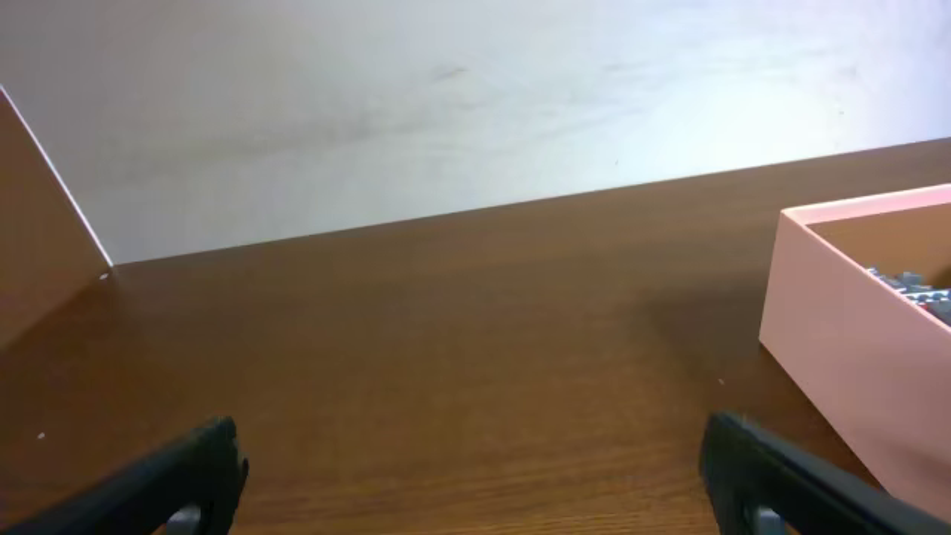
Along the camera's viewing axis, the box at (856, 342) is 23.5 centimeters out.
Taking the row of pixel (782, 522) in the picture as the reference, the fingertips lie above it.
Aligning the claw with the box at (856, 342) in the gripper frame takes 18.7 centimeters right and 6.4 centimeters down.
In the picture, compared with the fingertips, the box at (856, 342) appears higher.
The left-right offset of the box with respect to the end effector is 18.7 centimeters right.
